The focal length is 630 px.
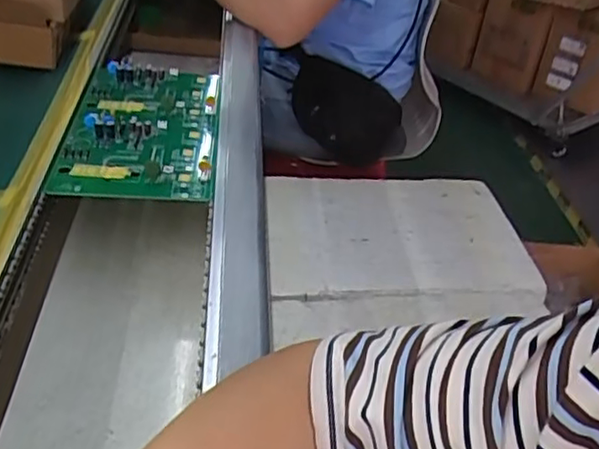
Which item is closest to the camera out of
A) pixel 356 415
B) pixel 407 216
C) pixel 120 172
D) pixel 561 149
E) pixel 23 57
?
pixel 356 415

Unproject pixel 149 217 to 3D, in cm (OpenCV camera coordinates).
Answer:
(-16.5, -0.7, 69.0)

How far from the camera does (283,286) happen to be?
0.851 m

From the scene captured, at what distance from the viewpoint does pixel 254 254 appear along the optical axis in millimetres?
539

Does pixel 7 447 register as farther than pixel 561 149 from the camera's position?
No

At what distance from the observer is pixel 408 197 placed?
1.070 m

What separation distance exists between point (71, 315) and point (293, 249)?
37.5cm

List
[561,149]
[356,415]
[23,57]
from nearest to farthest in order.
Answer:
[356,415] < [23,57] < [561,149]

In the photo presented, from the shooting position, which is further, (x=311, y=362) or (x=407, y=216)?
(x=407, y=216)

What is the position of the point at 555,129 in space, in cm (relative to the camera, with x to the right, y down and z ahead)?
(97.6, -36.2, 239.6)

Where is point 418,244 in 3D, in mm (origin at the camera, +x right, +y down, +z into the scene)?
(181, 31, 957)

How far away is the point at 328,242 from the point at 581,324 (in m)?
0.668

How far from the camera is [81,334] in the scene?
0.596 metres

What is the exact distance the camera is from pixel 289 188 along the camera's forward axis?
40.90 inches

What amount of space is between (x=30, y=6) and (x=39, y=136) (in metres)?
0.201

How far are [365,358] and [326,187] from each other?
2.313ft

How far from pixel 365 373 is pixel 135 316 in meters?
0.342

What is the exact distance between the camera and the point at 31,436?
0.509 meters

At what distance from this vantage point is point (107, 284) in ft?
2.098

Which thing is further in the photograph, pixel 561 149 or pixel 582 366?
pixel 561 149

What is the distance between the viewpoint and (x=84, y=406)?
53.7 cm

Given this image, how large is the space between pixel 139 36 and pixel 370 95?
1.375 ft

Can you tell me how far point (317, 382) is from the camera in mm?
349
